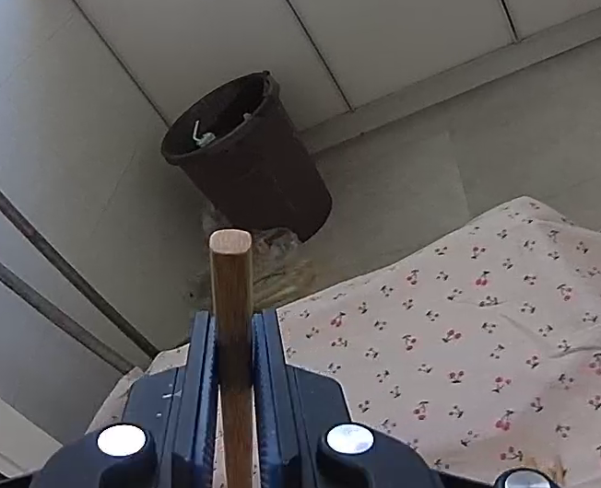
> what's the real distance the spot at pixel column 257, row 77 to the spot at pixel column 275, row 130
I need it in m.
0.166 m
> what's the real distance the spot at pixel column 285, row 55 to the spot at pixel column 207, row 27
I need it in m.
0.172 m
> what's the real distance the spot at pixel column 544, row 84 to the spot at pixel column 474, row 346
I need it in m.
0.837 m
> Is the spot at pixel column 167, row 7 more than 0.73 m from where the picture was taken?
yes
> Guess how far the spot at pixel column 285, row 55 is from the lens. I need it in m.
1.137 m
